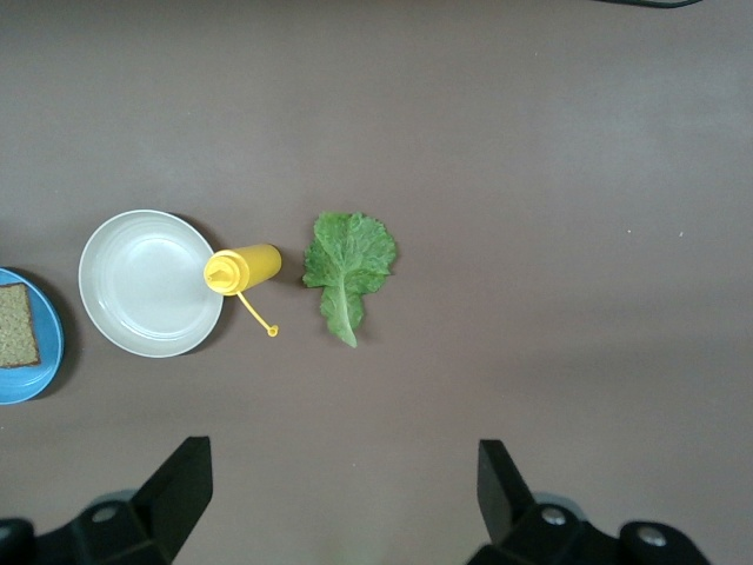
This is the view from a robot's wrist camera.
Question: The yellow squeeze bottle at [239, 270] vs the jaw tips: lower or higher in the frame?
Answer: Higher

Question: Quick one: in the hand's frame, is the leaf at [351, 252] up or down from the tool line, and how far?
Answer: Up 2.0 inches

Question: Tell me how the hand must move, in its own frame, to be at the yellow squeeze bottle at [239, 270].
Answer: Left 5.1 inches, then up 1.6 inches, then forward 12.0 inches

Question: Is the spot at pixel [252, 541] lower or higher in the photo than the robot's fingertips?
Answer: Lower

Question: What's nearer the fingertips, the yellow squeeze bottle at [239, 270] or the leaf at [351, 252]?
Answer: The yellow squeeze bottle

